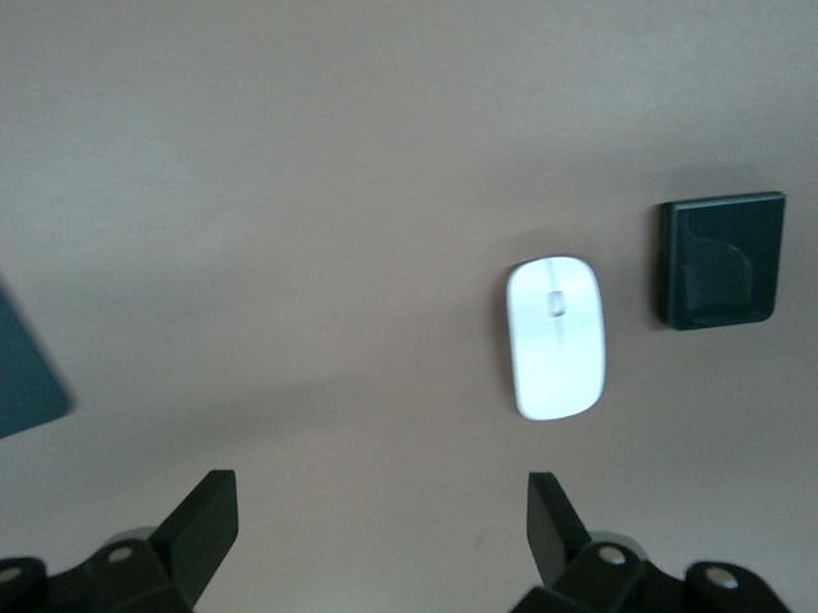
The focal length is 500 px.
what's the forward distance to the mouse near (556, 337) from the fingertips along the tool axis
5.9 in.
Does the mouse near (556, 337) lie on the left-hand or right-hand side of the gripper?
Right.
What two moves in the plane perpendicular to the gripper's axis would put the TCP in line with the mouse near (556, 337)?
Right by 3.9 in, then up by 1.3 in.
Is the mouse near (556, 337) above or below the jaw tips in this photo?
Above.
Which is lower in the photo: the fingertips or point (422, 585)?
Point (422, 585).
